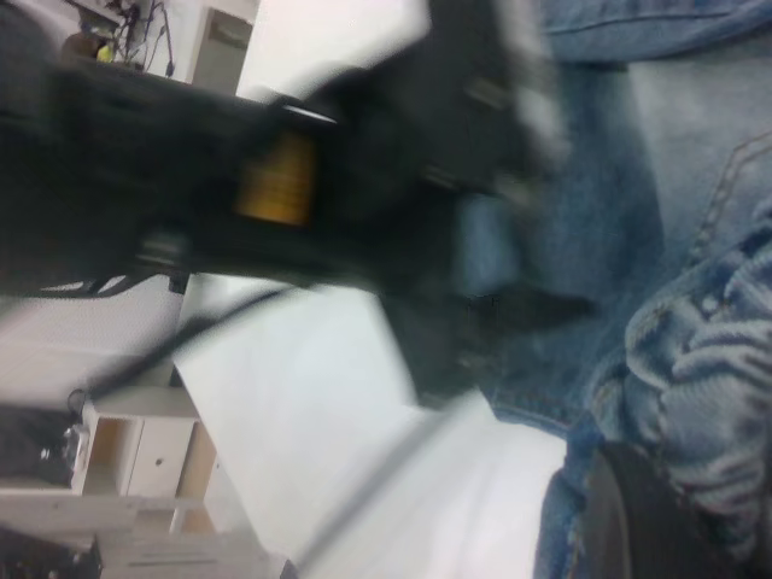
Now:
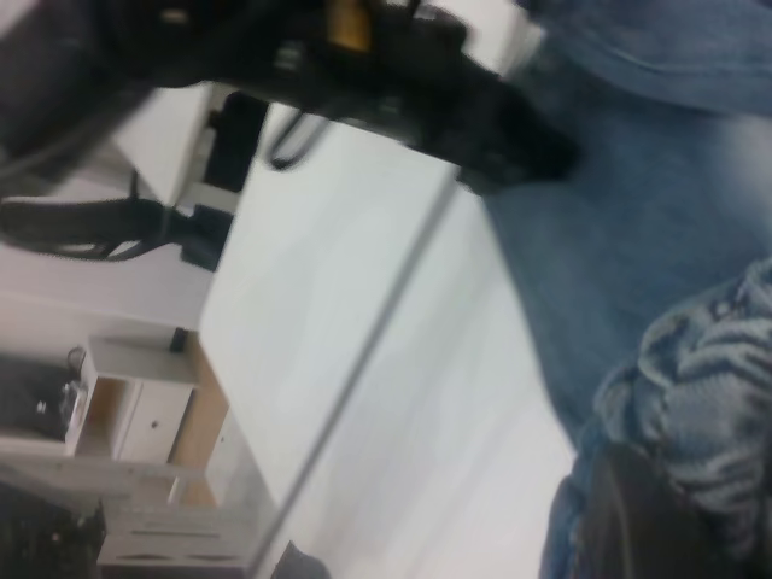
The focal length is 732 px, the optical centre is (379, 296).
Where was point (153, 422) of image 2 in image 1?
[158, 459]
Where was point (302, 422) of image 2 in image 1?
[263, 427]
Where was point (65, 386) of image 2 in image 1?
[67, 430]
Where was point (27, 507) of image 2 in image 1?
[22, 546]
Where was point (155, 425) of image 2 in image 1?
[159, 462]
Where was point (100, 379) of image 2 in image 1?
[102, 420]
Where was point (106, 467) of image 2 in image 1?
[105, 503]
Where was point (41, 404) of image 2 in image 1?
[45, 451]
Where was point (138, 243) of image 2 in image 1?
[123, 279]
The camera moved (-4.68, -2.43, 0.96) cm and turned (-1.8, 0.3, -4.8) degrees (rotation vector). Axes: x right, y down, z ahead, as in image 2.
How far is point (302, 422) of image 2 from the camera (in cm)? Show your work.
Same point in image 1: (263, 427)
Lens distortion: small
Corrected for the turn = (263, 427) rotated by (1.8, -0.3, 4.8) degrees = (250, 393)
Disparity in x = 250 − 302 = -52 px
Pixels from centre = 250 − 379 = -129 px
Depth = (focal length × move right − pixels from centre × move ahead) / disparity = (732 × (-4.68) − (-129) × 0.96) / (-52) = (-3425.76 − (-123.84)) / (-52) = -3301.92 / (-52) = 63.5 cm
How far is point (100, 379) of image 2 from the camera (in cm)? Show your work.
Same point in image 1: (102, 420)
Lens distortion: small
Corrected for the turn = (102, 420) rotated by (1.8, -0.3, 4.8) degrees = (90, 373)
Disparity in x = 90 − 100 = -10 px
Pixels from centre = 90 − 379 = -289 px
Depth = (focal length × move right − pixels from centre × move ahead) / disparity = (732 × (-4.68) − (-289) × 0.96) / (-10) = (-3425.76 − (-277.44)) / (-10) = -3148.32 / (-10) = 314.8 cm
